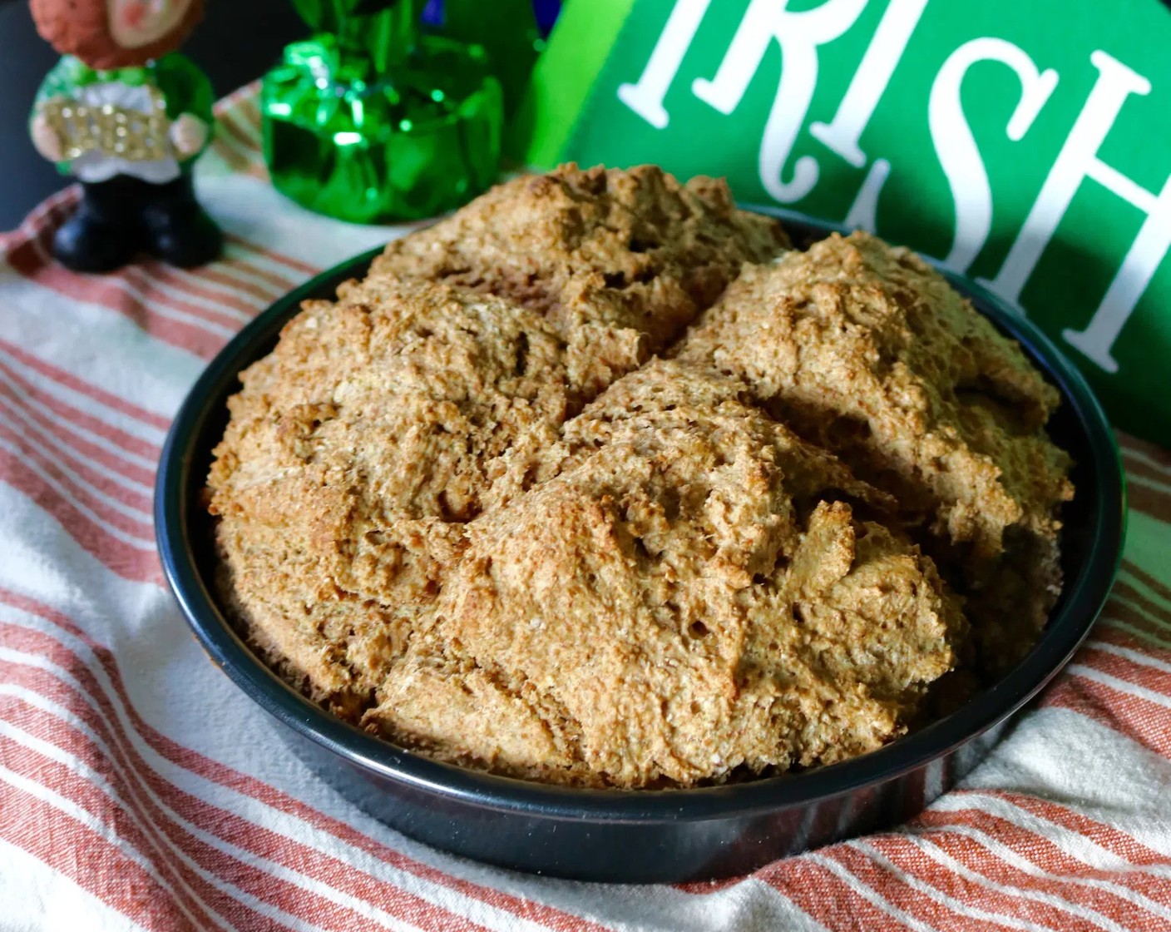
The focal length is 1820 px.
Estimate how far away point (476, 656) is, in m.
0.412
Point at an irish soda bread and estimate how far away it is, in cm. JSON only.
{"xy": [634, 488], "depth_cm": 41.4}
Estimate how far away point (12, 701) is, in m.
0.455
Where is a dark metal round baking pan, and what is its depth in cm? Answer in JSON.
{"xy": [639, 819], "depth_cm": 39.4}
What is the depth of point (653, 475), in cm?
41.7
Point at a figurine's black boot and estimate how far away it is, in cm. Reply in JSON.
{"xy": [180, 225], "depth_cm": 60.7}
